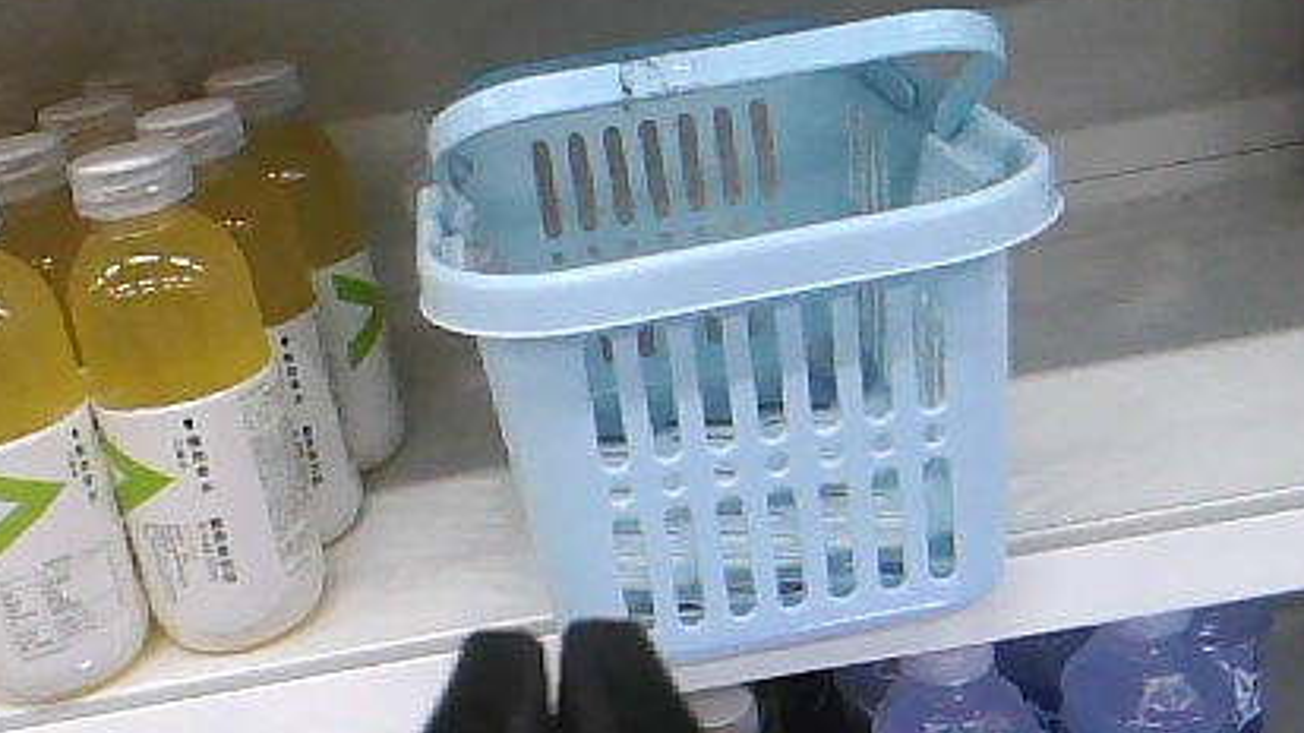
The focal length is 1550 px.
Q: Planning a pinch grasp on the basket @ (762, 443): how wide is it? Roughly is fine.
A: I'd estimate 0.16 meters.
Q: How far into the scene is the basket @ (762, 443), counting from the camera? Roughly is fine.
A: Roughly 0.48 meters.
